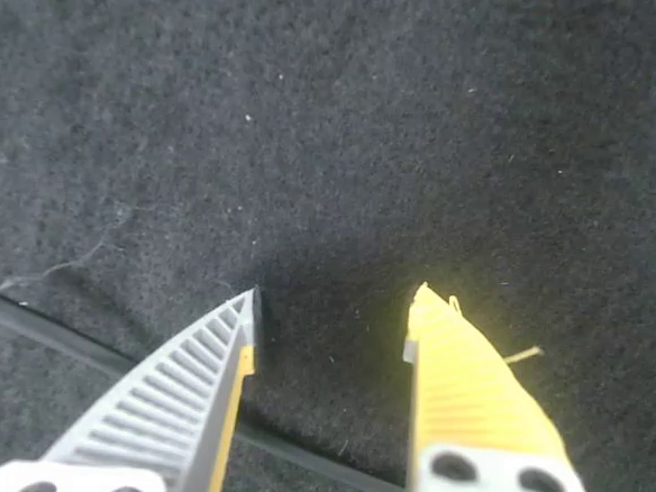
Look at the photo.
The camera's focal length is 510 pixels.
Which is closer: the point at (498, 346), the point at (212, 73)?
point at (212, 73)
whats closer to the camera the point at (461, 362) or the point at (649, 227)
point at (461, 362)
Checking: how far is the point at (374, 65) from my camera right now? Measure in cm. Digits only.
13.3
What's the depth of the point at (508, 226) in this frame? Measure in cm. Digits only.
14.4
